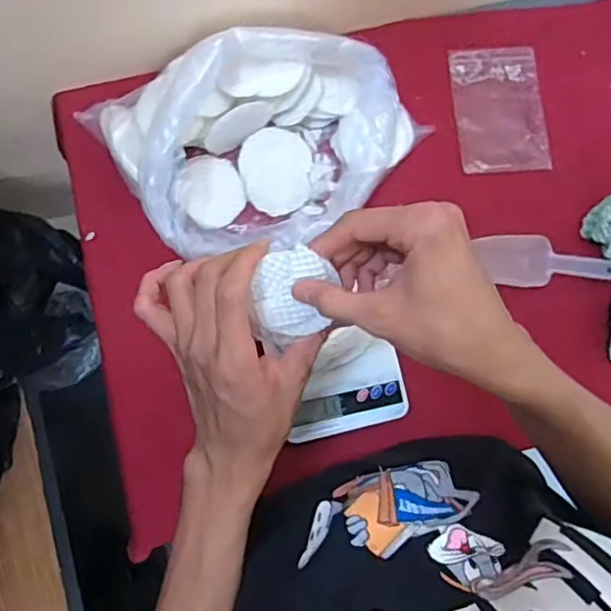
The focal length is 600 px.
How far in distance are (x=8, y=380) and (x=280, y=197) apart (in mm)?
461

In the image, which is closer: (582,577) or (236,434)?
(582,577)

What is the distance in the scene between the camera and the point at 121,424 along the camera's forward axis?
0.612 m

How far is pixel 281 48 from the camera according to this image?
602 millimetres

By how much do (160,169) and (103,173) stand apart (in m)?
0.119

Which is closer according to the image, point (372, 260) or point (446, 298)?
point (446, 298)

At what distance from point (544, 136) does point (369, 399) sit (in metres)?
0.354

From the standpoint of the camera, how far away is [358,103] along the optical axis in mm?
639

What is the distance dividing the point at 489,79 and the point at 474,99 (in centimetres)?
3.1

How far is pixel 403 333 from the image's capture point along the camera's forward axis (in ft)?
1.084

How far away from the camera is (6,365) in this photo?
0.814m

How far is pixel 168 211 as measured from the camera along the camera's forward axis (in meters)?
0.584

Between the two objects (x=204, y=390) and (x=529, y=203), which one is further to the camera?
(x=529, y=203)

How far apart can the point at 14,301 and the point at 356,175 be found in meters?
0.500

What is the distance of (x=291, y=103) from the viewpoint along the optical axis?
2.088 feet

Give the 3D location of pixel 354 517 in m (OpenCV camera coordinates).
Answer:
(0.033, 0.144, 0.407)

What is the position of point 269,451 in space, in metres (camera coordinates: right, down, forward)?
(-0.024, 0.096, 0.396)

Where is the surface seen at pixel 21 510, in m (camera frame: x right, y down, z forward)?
(-0.371, 0.268, 0.784)

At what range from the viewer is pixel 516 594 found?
302 mm

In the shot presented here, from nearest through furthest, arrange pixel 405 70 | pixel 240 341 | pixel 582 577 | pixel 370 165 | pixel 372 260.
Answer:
pixel 582 577 → pixel 240 341 → pixel 372 260 → pixel 370 165 → pixel 405 70

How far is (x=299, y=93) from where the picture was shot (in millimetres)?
634

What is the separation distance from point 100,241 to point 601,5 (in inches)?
25.21

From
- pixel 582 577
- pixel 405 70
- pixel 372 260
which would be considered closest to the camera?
pixel 582 577
